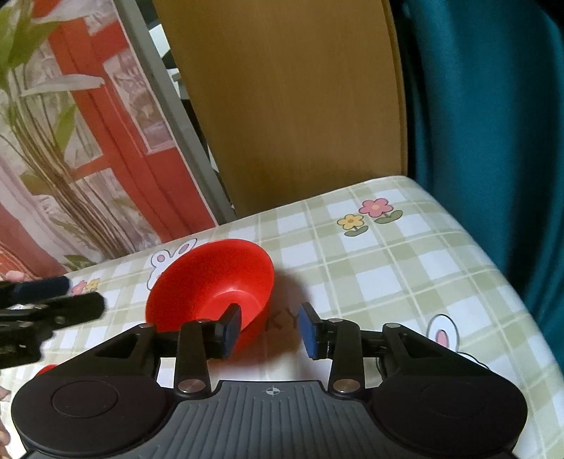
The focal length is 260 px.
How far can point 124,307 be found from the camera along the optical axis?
0.296 metres

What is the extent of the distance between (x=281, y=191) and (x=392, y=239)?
0.192m

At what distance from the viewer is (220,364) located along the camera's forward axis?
20.8 cm

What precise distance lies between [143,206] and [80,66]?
9.29 inches

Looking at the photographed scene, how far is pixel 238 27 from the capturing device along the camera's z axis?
0.227m

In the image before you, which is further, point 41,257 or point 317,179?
point 41,257

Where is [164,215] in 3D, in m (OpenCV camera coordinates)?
(-0.159, -0.051, 0.383)

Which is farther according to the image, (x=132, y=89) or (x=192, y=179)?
(x=192, y=179)

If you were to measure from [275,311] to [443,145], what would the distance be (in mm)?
284

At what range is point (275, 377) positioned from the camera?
187 mm

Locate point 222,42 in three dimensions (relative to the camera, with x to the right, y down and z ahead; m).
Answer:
(-0.054, -0.244, 0.241)

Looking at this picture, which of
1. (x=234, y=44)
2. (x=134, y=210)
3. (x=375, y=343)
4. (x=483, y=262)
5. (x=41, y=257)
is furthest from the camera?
(x=41, y=257)

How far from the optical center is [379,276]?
226 mm

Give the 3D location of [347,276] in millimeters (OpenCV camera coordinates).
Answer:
(73, 26, 237)

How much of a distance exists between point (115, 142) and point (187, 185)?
12.4cm

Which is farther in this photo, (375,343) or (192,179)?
(192,179)

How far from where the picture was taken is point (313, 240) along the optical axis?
288 millimetres

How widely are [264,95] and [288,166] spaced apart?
10.9 centimetres

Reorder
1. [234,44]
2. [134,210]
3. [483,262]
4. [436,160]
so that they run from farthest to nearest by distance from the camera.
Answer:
[134,210] > [436,160] > [234,44] > [483,262]

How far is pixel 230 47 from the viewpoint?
0.246m

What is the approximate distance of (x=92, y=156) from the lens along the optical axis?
0.301 metres

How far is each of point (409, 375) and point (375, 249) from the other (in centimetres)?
21.0

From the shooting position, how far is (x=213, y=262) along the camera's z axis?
25.0 centimetres
